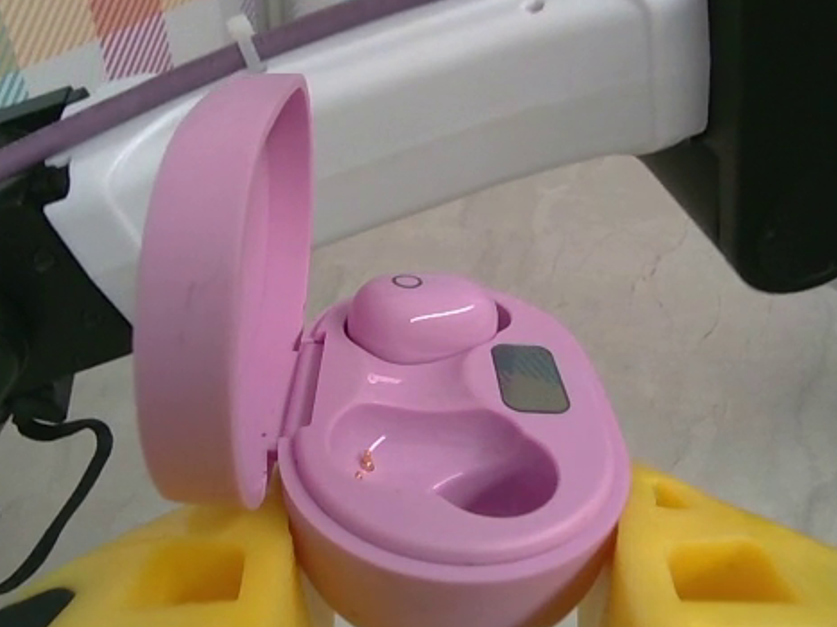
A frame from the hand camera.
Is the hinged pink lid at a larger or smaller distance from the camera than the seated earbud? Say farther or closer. closer
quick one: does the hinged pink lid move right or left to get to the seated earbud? right
